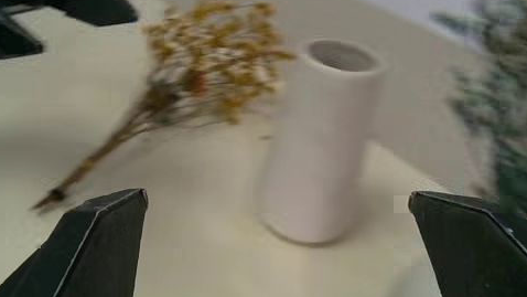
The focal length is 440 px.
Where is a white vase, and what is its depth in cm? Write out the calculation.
Pixel: (308, 199)
Opposite edges: (298, 241), (342, 42)
Apparent size = √((342 - 298)² + (241 - 42)²) = 204 px
True size ≈ 14.8 cm
Distance from the camera = focal length × true size / apparent size = 440 × 14.8 / 204 = 31.9 cm
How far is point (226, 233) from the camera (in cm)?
33.9
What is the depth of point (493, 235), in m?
0.074
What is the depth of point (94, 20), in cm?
27.3
